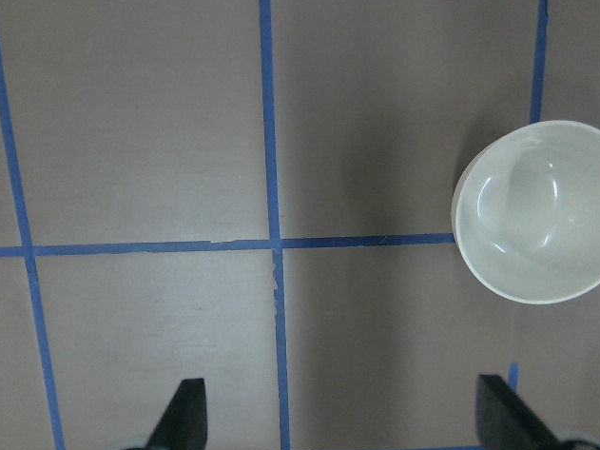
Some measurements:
The distance from the camera to the surface at (91, 347) is 455 mm.
The distance from the camera to the surface at (16, 45) is 384 mm.
Seen from the camera, the surface at (255, 196) lies at a depth of 416 mm.
The surface at (528, 136) is at a depth of 381 mm.
The range from the camera to the surface at (516, 203) is 410 mm.
The distance between the camera and the surface at (532, 186) comes out to 405 mm.
The camera sees the surface at (182, 330) at a depth of 450 mm.
